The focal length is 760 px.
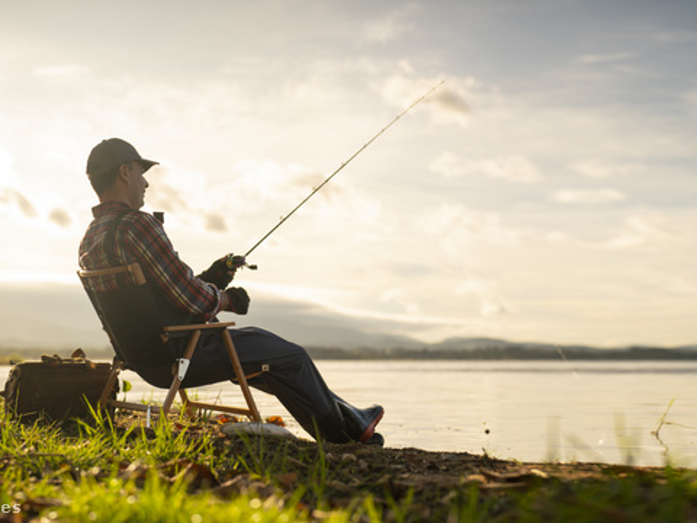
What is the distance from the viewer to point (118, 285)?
208 inches

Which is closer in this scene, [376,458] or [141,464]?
[141,464]

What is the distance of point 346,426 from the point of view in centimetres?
579

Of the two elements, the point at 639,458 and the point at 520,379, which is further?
the point at 520,379

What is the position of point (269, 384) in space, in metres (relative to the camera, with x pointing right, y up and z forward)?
(-0.60, -0.93, 5.75)

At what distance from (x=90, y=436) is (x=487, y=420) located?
5.14 meters

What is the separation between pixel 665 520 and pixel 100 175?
443 cm

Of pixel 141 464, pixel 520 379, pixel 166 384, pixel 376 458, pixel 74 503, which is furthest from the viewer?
pixel 520 379

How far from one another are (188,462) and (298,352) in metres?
1.92

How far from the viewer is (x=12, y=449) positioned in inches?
162

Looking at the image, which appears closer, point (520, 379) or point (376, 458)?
point (376, 458)

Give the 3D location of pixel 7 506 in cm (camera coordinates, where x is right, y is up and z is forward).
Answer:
(-136, -98, 302)

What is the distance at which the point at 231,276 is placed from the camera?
5.99 meters

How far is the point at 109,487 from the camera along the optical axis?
10.5 ft

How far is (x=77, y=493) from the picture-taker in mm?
2990

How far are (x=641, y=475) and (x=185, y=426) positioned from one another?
3204 mm

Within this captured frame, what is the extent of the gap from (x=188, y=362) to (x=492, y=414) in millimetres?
5363

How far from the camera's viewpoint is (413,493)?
3.28 meters

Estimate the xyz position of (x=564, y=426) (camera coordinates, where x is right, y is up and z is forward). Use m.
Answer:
(2.39, -1.83, 8.36)

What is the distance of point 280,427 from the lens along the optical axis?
5.05 metres

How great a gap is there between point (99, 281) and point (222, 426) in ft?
4.47

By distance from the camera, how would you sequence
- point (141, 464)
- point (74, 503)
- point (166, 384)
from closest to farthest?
point (74, 503)
point (141, 464)
point (166, 384)

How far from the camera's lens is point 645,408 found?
1055 cm
